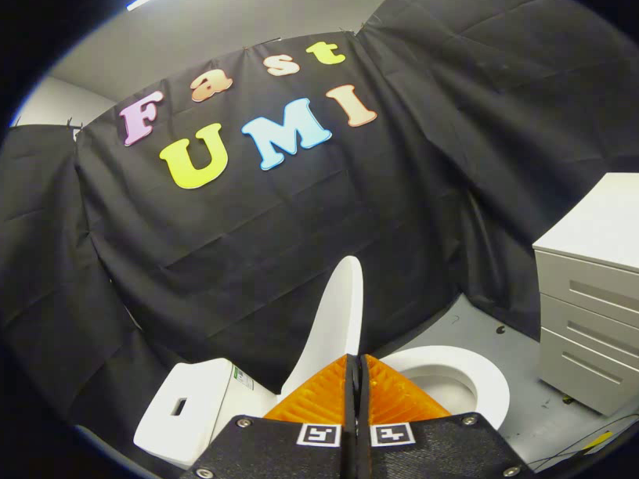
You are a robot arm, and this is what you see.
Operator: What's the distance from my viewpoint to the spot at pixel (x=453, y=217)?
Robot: Around 115.7 centimetres.
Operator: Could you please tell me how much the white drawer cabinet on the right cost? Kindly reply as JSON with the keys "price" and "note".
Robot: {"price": null, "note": "The price can't be told from the photo."}
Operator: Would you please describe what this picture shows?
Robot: A gripper with orange fingers is in front of a white toilet with its lid raised, with a white drawer unit to the right and black sheeting behind that carries colourful letters spelling "Fast UMI".
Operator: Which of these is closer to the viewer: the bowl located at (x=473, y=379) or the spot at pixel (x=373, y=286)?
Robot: The bowl located at (x=473, y=379).
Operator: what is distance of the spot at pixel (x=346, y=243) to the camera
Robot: Around 114.1 centimetres.
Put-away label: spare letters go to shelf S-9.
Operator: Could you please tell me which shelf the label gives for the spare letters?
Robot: The label gives shelf S-9 for the spare letters.
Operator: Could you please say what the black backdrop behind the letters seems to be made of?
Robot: It seems to be made of fabric or a similar thin, flexible sheet.
